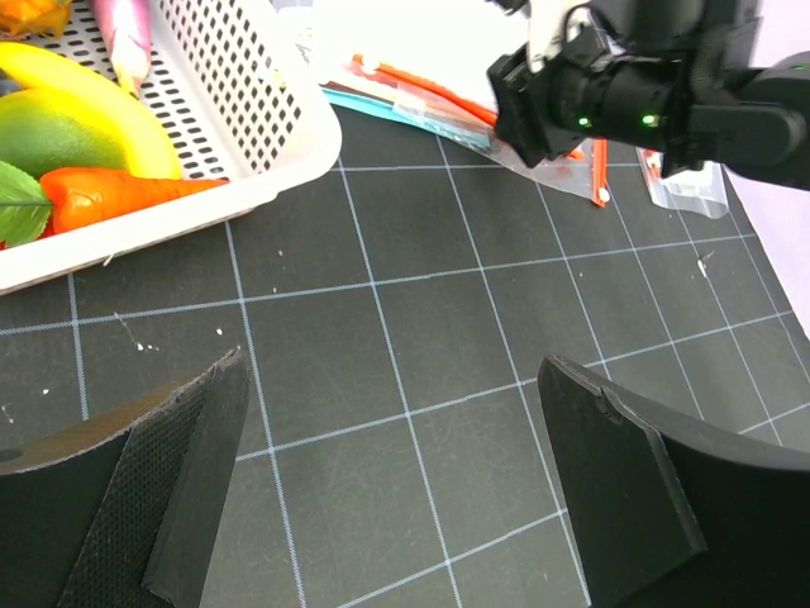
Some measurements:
Seen from the wrist camera, is moving the green-yellow round fruit @ (52, 132) toward the white slotted basket @ (241, 104) a move to the right or to the left? right
If the banana @ (32, 66) stays put, which way does the white slotted basket @ (241, 104) go to reach it, right or left? left
Compared with the white slotted basket @ (241, 104), is the orange carrot @ (91, 195) further right or left in the photo? left
Using the banana @ (32, 66) as the anchor, which vertical direction in the image is the orange carrot @ (91, 195)? Answer up or down. down
After a forward step of 20 cm, would the gripper's fingertips sit short of the white slotted basket @ (241, 104)? Write 1 for yes and 0 for no. 1
